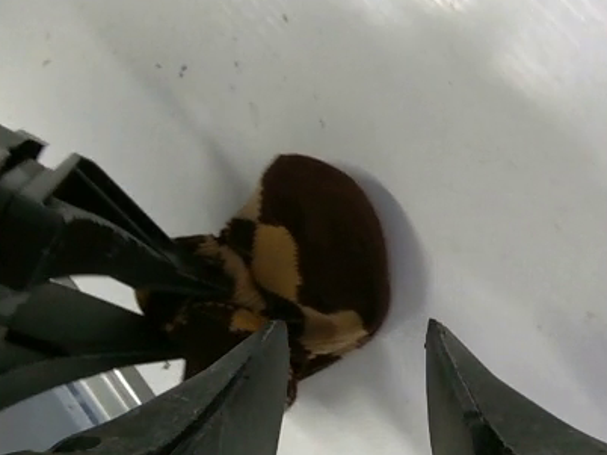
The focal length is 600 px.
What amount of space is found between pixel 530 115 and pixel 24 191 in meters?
0.139

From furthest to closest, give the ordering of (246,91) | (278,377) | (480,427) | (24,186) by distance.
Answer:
(246,91), (24,186), (278,377), (480,427)

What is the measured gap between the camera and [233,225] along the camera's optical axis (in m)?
0.253

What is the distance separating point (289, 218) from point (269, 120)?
1.68 inches

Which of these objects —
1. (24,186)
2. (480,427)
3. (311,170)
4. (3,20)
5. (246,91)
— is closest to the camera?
(480,427)

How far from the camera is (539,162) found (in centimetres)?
17.4

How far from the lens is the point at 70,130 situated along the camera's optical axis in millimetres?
342

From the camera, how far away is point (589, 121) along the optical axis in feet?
0.529

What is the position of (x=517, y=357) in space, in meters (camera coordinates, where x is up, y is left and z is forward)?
(-0.045, -0.074, 0.195)

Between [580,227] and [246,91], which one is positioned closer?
[580,227]

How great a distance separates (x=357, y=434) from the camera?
0.848 feet

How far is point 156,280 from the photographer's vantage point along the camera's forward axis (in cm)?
21.5

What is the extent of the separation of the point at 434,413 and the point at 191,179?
191mm

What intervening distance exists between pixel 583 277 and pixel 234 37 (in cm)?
16.0

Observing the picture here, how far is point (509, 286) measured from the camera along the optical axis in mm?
191

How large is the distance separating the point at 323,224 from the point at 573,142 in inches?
3.62

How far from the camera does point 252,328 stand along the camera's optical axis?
0.237 meters

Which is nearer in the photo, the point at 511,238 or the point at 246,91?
the point at 511,238

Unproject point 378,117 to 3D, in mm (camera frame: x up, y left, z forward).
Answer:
(38, -26, 208)

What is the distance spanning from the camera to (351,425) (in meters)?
0.260

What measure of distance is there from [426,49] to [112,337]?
0.151 meters

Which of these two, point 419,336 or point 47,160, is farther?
point 47,160

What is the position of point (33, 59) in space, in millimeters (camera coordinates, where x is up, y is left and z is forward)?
(90, 144, 345)
